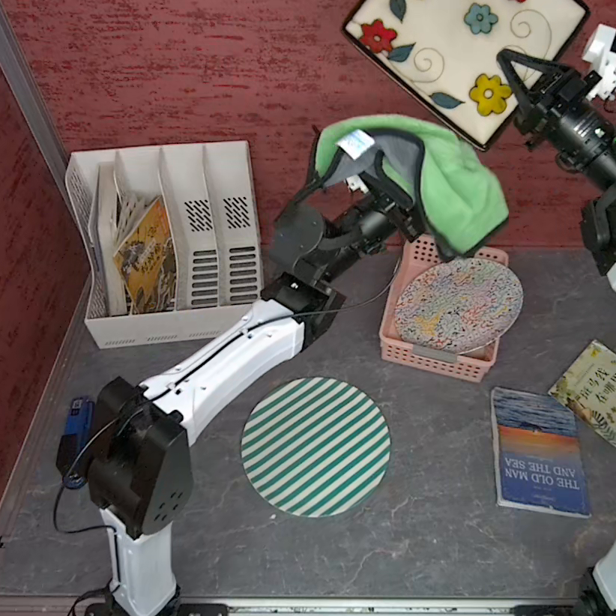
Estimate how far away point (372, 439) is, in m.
0.94
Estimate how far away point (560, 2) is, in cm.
61.4
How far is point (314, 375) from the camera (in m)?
1.02
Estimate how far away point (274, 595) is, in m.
0.80
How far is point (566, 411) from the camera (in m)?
0.97
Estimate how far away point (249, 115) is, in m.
1.01
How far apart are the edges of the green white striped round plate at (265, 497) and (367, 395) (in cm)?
24.9
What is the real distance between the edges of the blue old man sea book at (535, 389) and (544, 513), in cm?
21.6
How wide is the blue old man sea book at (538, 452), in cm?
16.1
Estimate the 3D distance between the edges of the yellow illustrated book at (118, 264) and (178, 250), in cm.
14.4
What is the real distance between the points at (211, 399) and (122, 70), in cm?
70.3
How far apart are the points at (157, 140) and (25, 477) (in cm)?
65.4
